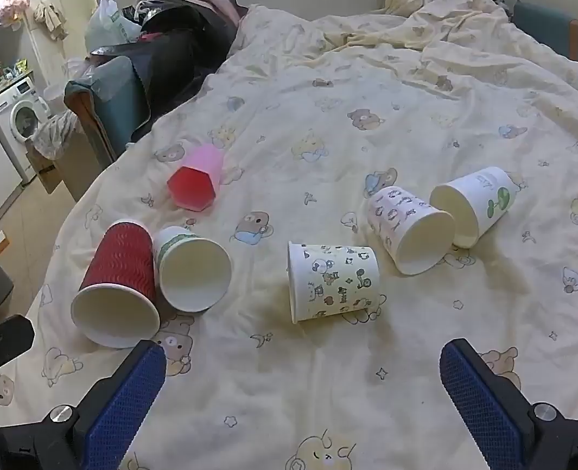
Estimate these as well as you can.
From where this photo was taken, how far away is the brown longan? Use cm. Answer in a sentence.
There isn't a brown longan in this view.
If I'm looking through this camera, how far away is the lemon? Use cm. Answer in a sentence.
I can't find the lemon in this picture.
Would you say the red ribbed paper cup lies more than 41 centimeters from where the camera is?
No
How far is pixel x=428, y=236 away from the pink hexagonal cup at x=196, y=182? Use cm. Tell me briefly.
Just about 28.4 centimeters.
How far does the camera sit from pixel x=101, y=355? Use cm. Tell me briefly.
Approximately 28.1 centimeters.
